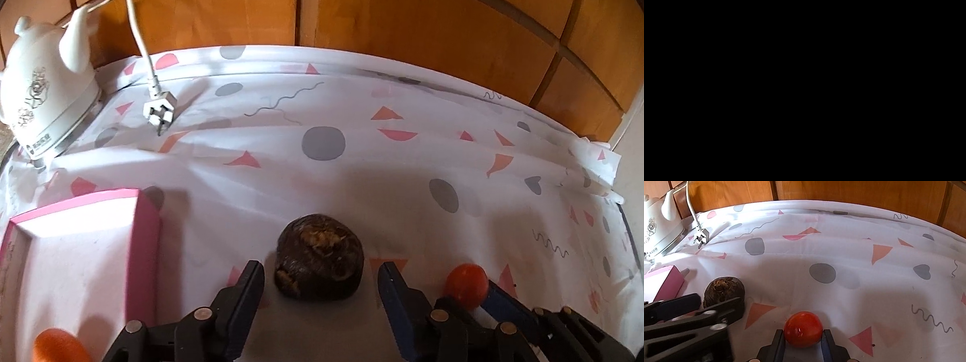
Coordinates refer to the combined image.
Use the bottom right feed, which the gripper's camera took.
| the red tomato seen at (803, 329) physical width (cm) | 3 |
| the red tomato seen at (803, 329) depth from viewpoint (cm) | 11 |
